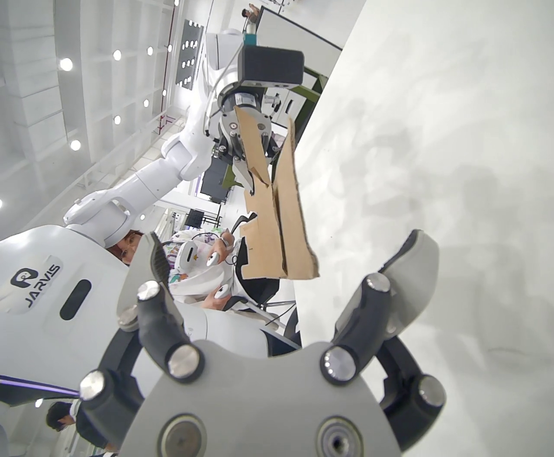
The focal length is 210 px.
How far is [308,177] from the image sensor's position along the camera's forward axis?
54.1 centimetres

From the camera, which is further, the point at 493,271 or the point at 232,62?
the point at 232,62

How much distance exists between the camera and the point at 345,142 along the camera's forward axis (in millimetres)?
407

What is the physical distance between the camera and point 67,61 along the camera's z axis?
3328 millimetres

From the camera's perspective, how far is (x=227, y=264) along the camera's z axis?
0.967 meters

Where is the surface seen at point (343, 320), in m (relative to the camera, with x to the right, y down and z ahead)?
(0.025, 0.038, 0.074)

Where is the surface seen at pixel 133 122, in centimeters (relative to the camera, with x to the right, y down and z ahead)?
(-379.2, -255.4, 538.9)

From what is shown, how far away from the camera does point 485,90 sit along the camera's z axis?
0.589 feet

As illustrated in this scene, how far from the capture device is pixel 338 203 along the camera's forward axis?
0.388 m

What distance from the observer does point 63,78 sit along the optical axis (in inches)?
137.33

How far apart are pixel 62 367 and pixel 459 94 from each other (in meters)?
0.640

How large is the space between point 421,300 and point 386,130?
1.011 feet

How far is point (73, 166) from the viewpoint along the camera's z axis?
13.642 feet

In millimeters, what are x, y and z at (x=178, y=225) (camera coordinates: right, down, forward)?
(-2515, 216, 5396)

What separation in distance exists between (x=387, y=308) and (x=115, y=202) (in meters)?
0.639

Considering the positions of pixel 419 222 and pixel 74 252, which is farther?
pixel 74 252

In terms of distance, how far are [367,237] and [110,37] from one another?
617.7 centimetres

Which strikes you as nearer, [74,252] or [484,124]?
[484,124]

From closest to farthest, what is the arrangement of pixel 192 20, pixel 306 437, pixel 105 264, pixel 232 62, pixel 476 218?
pixel 306 437, pixel 476 218, pixel 232 62, pixel 105 264, pixel 192 20

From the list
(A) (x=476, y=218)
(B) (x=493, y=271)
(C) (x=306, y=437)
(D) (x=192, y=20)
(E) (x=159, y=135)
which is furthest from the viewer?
(E) (x=159, y=135)

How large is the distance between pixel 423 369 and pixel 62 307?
0.486m

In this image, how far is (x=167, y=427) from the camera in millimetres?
44

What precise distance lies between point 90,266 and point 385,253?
0.489m
